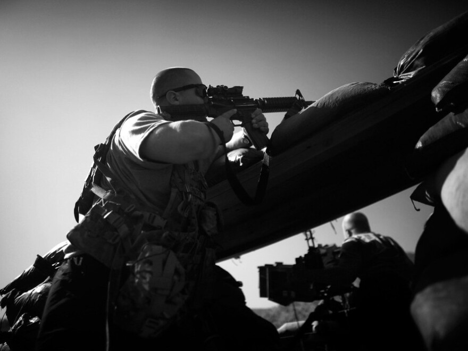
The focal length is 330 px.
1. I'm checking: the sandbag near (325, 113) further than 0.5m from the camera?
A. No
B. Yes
B.
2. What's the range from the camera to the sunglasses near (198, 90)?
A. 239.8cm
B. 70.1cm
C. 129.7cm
C.
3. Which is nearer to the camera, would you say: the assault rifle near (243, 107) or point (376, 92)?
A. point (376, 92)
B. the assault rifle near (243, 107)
A.
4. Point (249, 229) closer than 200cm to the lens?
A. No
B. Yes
B.
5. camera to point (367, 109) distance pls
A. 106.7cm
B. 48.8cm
A.
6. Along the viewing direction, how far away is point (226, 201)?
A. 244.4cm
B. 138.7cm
B.
